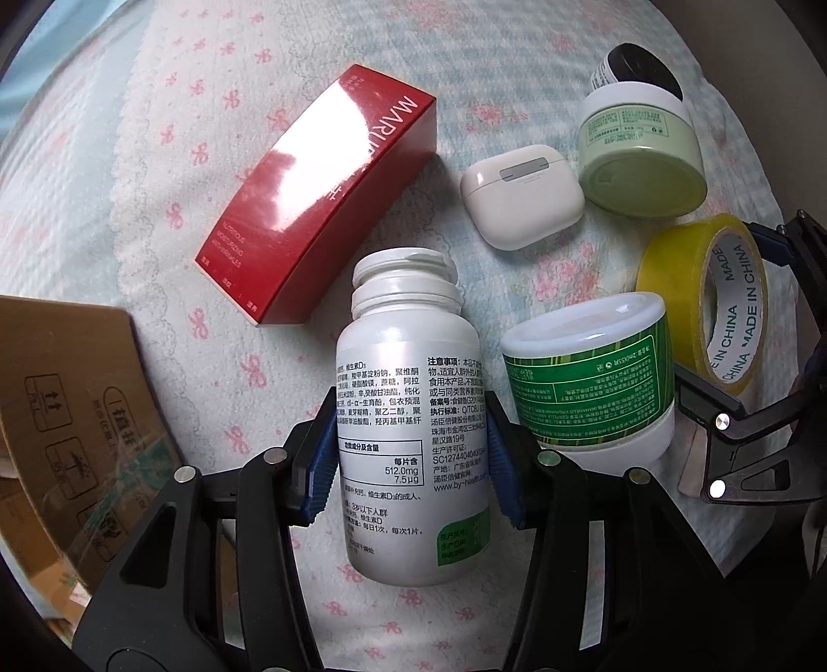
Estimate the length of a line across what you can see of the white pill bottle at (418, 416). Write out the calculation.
Real span ≈ 4.8 cm
Edge pixels: (337, 421), (484, 412)
Span in the image = sqrt((484 - 337)^2 + (421 - 412)^2) = 147 px
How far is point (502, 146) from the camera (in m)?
0.154
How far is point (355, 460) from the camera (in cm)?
9.0
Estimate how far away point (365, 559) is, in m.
0.081
